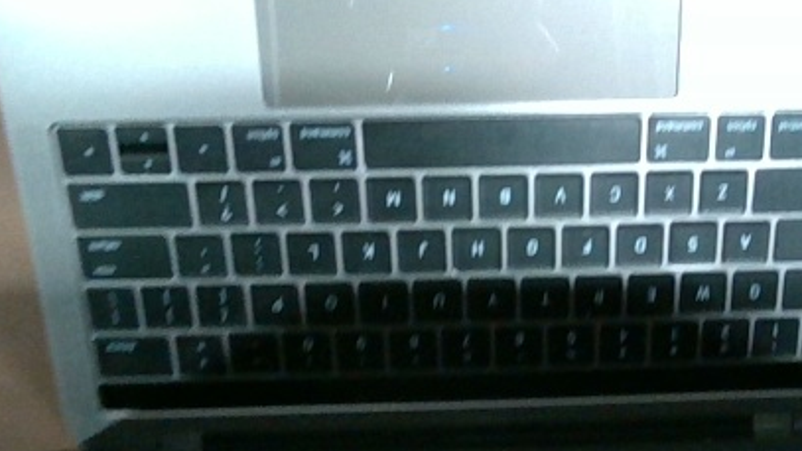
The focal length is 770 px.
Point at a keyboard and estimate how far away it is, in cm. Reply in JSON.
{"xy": [274, 260], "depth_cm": 26.1}
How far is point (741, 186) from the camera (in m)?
0.260
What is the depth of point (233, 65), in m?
0.243
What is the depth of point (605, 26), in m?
0.245
